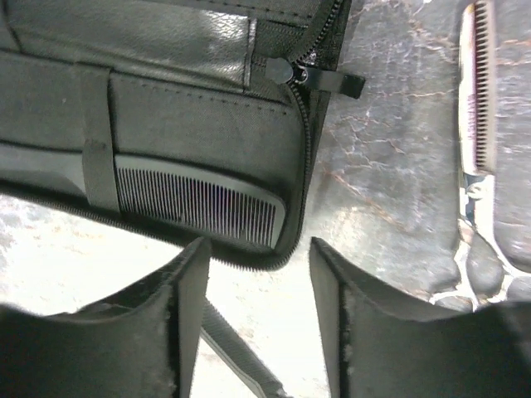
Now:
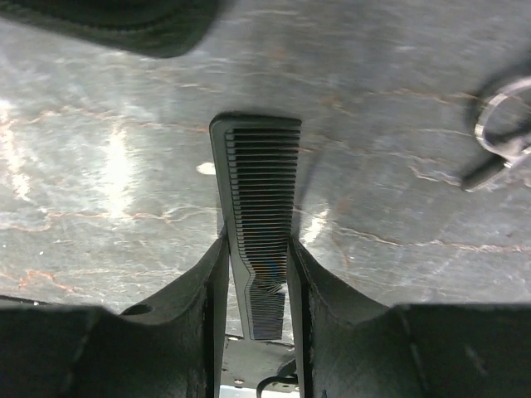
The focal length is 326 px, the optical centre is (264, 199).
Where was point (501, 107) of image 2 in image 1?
[445, 299]
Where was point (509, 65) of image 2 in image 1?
[439, 280]
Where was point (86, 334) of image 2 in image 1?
on the gripper
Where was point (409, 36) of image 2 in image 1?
[381, 265]
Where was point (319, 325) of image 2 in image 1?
on the gripper
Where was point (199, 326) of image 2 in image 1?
on the gripper
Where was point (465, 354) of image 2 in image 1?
on the gripper
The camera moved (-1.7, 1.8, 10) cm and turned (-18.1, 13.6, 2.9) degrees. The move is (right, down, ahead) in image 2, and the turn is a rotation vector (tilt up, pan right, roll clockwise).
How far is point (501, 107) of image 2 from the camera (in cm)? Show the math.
In image 1: (445, 299)
Lens distortion: small
Corrected for the turn = (445, 299) rotated by (18.1, -13.6, -2.9) degrees = (351, 182)
Disparity in x = 351 − 501 = -150 px
Pixels from centre = 351 − 264 = 87 px
Depth = (focal length × move right − pixels from centre × move ahead) ÷ disparity = (326 × (-1.7) − 87 × 10) ÷ (-150) = (-554.2 − 870) ÷ (-150) = -1424.2 ÷ (-150) = 9.5 cm
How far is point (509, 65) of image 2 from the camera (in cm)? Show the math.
In image 1: (439, 280)
Lens distortion: small
Corrected for the turn = (439, 280) rotated by (18.1, -13.6, -2.9) degrees = (347, 166)
Disparity in x = 347 − 509 = -162 px
Pixels from centre = 347 − 264 = 83 px
Depth = (focal length × move right − pixels from centre × move ahead) ÷ disparity = (326 × (-1.7) − 83 × 10) ÷ (-162) = (-554.2 − 830) ÷ (-162) = -1384.2 ÷ (-162) = 8.5 cm
